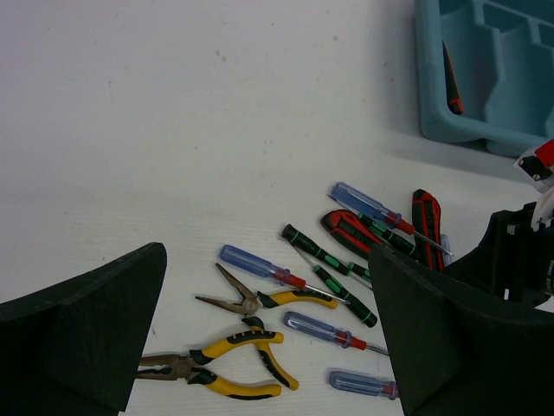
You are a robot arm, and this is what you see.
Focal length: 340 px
Prompt: If the picture were rotated 90 degrees to the right, would the pliers @ (177, 366) sit above or below the red-and-black utility knife @ (426, 208)?
[a] below
[b] above
Response: b

Prompt: If you push the pliers @ (177, 366) sideways from its left side, as seen from the camera, does it move toward the gripper or away from the gripper?
[a] away from the gripper
[b] toward the gripper
Response: b

